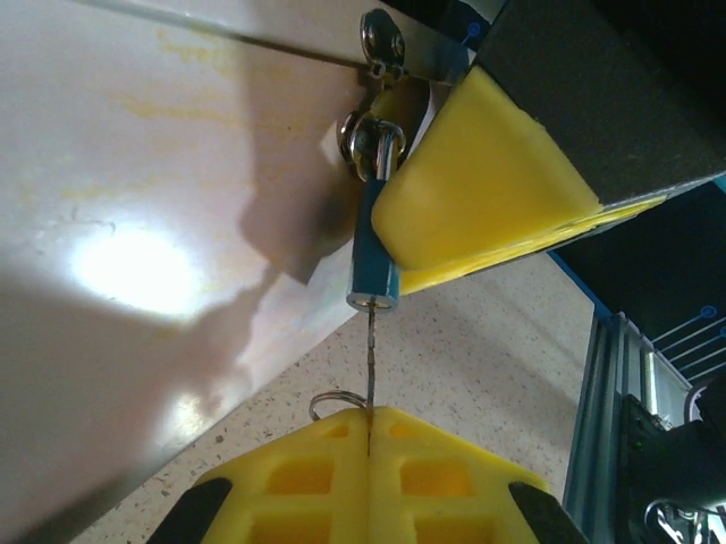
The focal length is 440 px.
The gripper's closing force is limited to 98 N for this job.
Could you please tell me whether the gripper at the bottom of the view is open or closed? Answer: The gripper is closed, with its yellow fingers together around the key.
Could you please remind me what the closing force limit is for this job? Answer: The closing force limit is 98 N.
closest to cam between the point at (471, 125) and the point at (590, 374)? Answer: the point at (471, 125)
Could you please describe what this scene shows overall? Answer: A blue padlock hangs from a metal hasp on a pale, shiny surface, with a key in the bottom of the lock and a metal ring beside the key. Yellow fingers reach in from the bottom of the view, and another yellow piece attached to something dark is next to the lock. A speckled, light-coloured surface and some dark equipment can be seen behind them.
Tell me how far into the scene the small bluish padlock near (372, 266) sits, measured from the camera. Report lengths in centimetres. Answer: 9.0 cm
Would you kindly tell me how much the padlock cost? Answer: Sorry, the photo can't show that.
Checking: how far is the point at (245, 413) from my camera right now in centimetres? Answer: 21.3 cm
How big is the depth gap between the point at (673, 519) and the point at (353, 296) in centimetres? Answer: 26.7 cm
